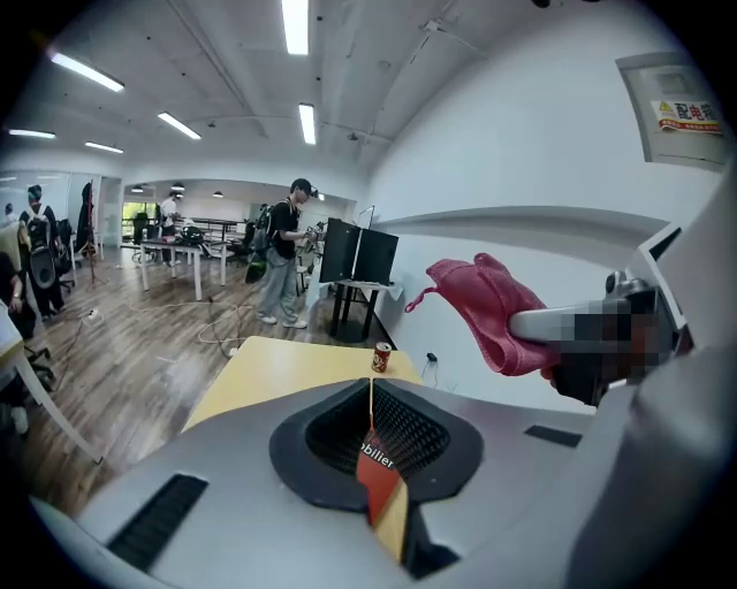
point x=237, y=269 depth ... 133.9 inches.
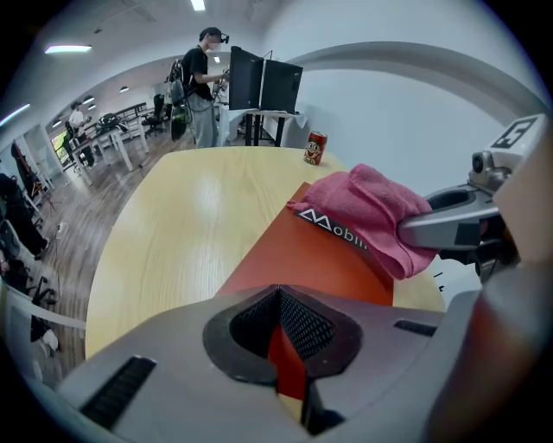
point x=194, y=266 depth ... 5.5 inches.
